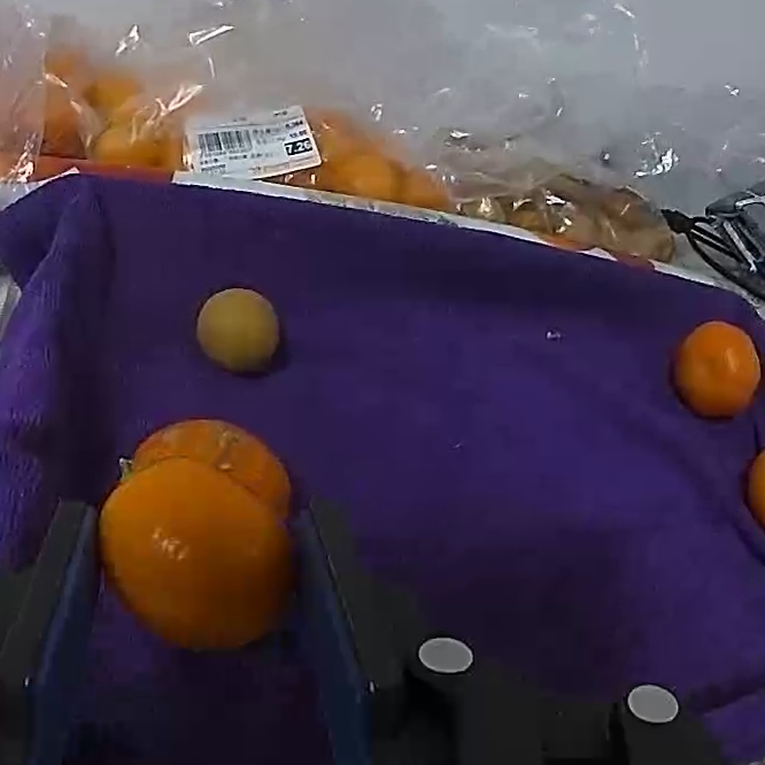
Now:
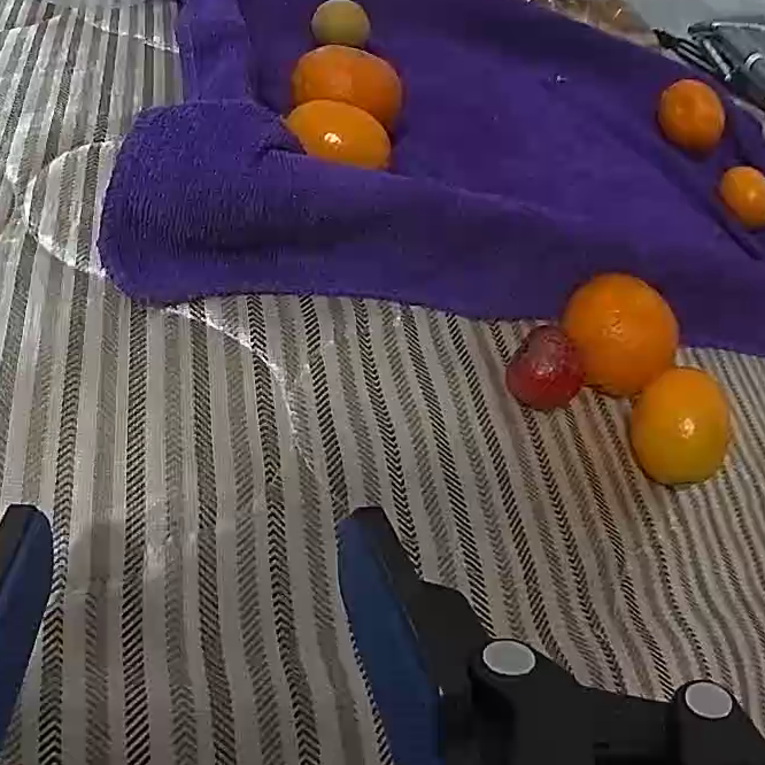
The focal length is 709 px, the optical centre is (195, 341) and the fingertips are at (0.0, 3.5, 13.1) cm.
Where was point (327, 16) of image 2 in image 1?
[218, 316]
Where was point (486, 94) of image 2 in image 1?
[442, 380]
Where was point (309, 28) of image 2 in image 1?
[192, 335]
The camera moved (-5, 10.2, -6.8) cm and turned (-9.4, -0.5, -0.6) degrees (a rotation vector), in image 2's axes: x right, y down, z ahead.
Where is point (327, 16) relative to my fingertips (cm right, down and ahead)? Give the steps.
Match in image 1: (218, 316)
Lens distortion: too large to triangulate
Estimated depth ≈ 28.6 cm
Right of the camera ≈ 5.8 cm
Down from the camera ≈ -14.4 cm
From the fingertips = (right, down, depth) - fingertips = (5.8, -14.4, 28.6) - (0.0, 3.5, 13.1) = (5.8, -17.9, 15.5) cm
If I closed now, would that point be between the fingertips? no
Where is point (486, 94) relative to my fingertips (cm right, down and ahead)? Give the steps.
Match in image 1: (442, 380)
Lens distortion: too large to triangulate
Estimated depth ≈ 30.4 cm
Right of the camera ≈ 13.9 cm
Down from the camera ≈ -11.8 cm
From the fingertips = (right, down, depth) - fingertips = (13.9, -11.8, 30.4) - (0.0, 3.5, 13.1) = (13.9, -15.3, 17.3) cm
If I closed now, would that point be between the fingertips? no
